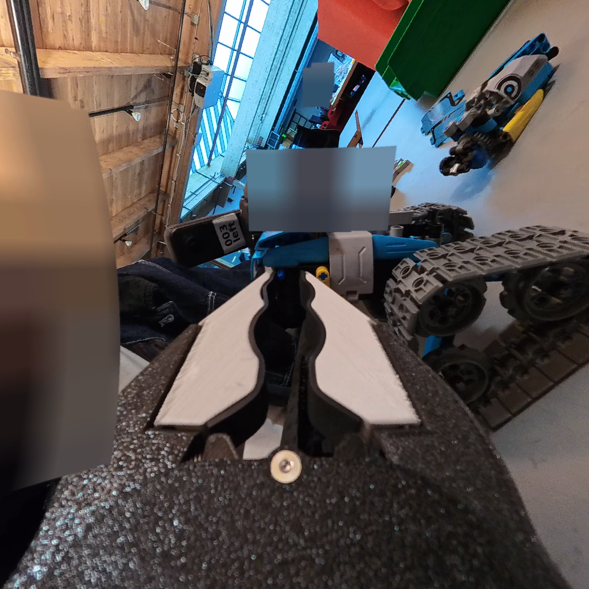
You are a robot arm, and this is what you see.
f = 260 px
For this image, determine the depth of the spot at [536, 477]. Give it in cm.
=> Depth: 11.6 cm.
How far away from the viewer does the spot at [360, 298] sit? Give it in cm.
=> Its depth is about 15.8 cm.
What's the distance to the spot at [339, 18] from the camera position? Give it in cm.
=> Close to 61.3 cm.
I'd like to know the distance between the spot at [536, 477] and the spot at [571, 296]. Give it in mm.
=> ~81 mm
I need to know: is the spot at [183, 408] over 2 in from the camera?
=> Yes
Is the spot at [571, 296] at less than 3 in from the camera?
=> No
